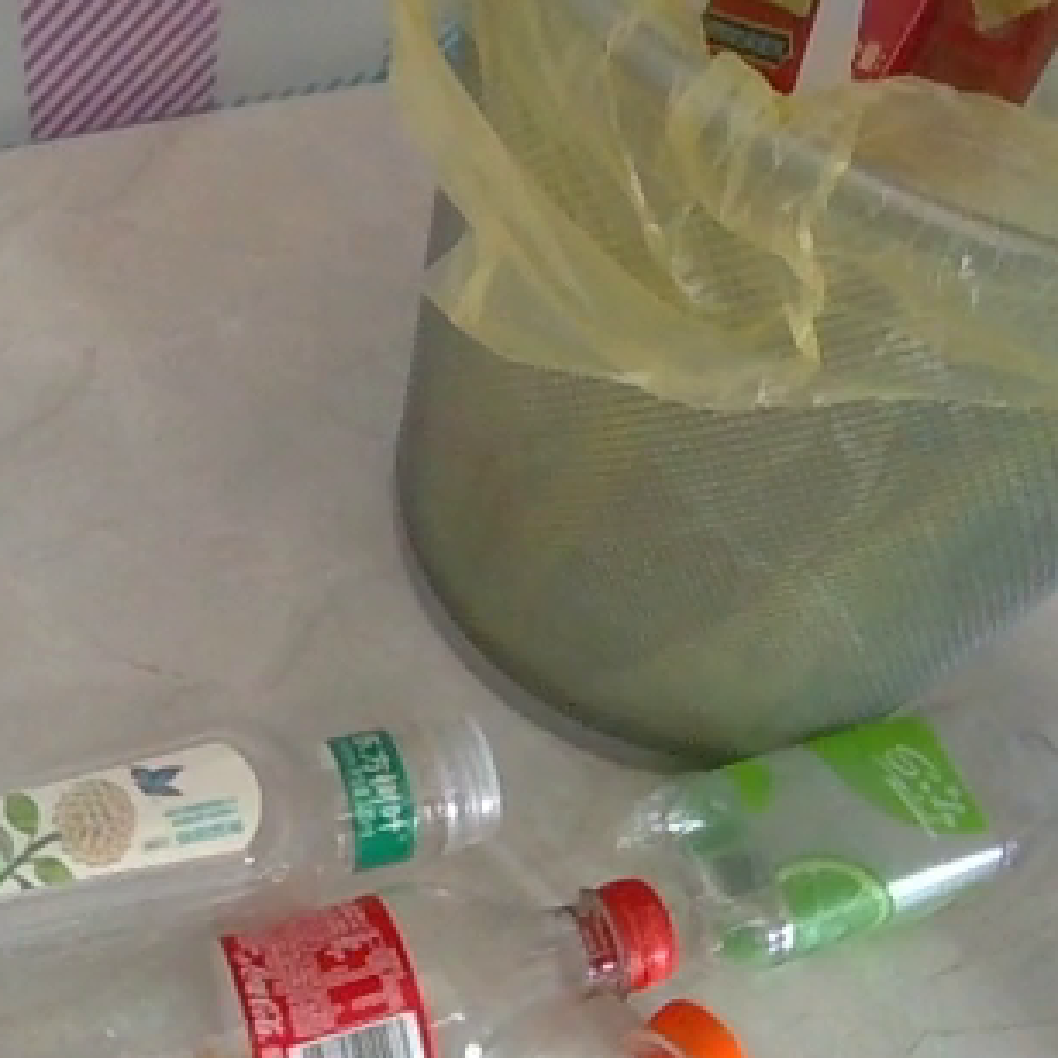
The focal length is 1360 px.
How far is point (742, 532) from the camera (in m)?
0.334
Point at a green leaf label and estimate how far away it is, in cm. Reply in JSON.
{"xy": [377, 780], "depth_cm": 39.4}
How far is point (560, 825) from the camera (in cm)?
44.4
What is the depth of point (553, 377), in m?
0.344
